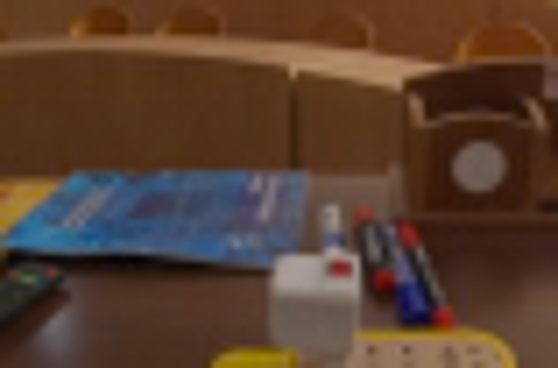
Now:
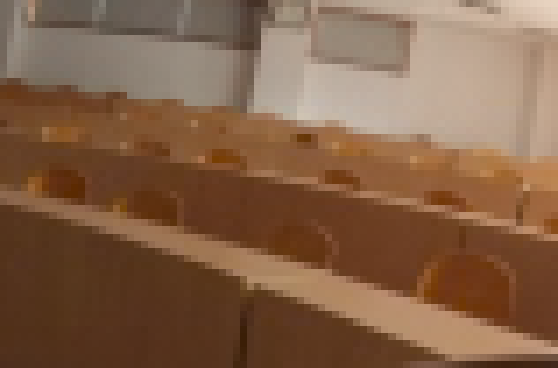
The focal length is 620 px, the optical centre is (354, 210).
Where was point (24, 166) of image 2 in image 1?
[64, 16]
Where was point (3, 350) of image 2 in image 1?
hidden
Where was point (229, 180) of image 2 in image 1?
out of view
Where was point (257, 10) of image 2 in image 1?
out of view
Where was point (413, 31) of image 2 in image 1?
out of view
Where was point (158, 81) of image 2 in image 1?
out of view
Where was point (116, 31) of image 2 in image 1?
out of view
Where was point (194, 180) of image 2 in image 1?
out of view
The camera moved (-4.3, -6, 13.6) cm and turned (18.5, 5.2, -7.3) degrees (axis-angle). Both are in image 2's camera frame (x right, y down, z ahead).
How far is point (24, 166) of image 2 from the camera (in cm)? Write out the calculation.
Same point in image 1: (64, 16)
Lens distortion: too large to triangulate
Depth ~ 343.6 cm
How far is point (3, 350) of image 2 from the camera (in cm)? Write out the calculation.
Same point in image 1: hidden, so can't triangulate
Depth ~ 214.6 cm
